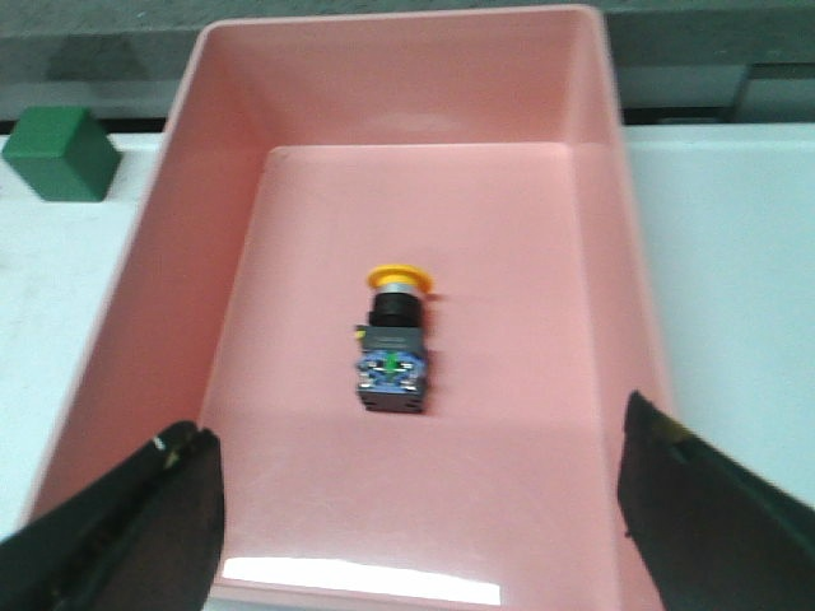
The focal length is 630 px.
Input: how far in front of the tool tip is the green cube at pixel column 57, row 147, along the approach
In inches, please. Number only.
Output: 13.0
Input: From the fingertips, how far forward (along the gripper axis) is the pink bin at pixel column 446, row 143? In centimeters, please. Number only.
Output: 35.9
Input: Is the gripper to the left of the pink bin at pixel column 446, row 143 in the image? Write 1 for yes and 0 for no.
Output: 1
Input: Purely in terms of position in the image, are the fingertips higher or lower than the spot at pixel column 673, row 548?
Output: higher
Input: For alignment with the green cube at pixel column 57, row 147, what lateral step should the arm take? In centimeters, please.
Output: left by 23.6
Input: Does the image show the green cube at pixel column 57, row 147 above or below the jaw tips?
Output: above
